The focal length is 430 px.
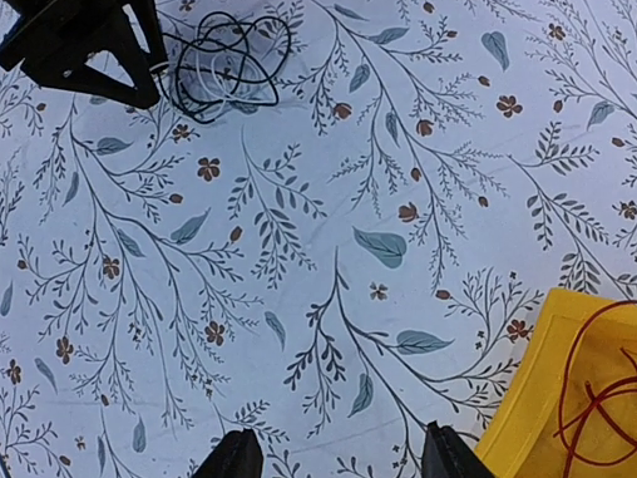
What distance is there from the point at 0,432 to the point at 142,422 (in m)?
0.154

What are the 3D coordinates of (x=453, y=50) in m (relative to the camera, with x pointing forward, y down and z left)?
(0.261, -0.127, -0.091)

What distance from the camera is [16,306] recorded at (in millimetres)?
276

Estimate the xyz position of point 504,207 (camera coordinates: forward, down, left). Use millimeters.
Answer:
(242, -19, -113)

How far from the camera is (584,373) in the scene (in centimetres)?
21.1

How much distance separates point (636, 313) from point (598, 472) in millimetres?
124

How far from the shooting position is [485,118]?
0.251 m

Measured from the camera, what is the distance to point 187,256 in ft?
0.862

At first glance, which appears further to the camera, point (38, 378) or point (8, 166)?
point (8, 166)

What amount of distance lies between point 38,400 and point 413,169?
318 mm

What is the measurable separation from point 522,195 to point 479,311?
76 millimetres

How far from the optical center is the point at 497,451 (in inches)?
7.44

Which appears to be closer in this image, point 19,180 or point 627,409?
point 627,409

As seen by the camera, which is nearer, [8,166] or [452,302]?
[452,302]

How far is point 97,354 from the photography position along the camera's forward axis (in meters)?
0.262

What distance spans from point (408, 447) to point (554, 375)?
0.096m

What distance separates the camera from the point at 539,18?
0.842 ft

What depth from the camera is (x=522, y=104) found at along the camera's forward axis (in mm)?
250

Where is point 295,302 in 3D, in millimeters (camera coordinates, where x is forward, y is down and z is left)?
(250, 38, 14)

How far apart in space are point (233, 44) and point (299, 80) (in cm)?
6.0

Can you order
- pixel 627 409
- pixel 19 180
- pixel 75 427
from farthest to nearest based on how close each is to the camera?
pixel 19 180 → pixel 75 427 → pixel 627 409

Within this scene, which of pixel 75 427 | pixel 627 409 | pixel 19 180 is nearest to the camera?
pixel 627 409

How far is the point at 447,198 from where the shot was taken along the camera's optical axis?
24.8 cm
